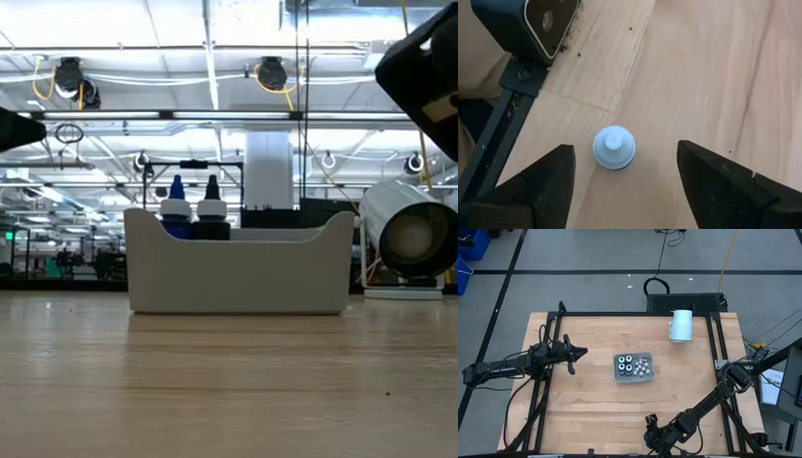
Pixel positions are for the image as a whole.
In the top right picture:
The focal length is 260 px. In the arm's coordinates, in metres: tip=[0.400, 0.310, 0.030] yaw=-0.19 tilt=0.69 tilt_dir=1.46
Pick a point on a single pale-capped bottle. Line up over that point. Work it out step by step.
Single pale-capped bottle: pixel (615, 148)
Spot straight below the gripper: (627, 150)
Gap right in the image ≈ -0.005 m
Gap up in the image ≈ -0.002 m
Image right, in the arm's axes = (cos(yaw), sin(yaw)) = (cos(-0.19), sin(-0.19)) = (0.982, -0.189)
Image up, in the arm's axes = (-sin(yaw), cos(yaw)) = (0.189, 0.982)
Move = gap right * image right + gap up * image up = -0.005 * (0.982, -0.189) + (-0.002) * (0.189, 0.982) = (-0.005, -0.001) m
Target = tip + move = (0.400, 0.310) + (-0.005, -0.001) = (0.395, 0.309) m
Length of the move = sqrt((-0.005)^2 + (-0.001)^2) = 0.005 m
Lined up before the move (within 0.02 m)? 0.005 < 0.02, so yes
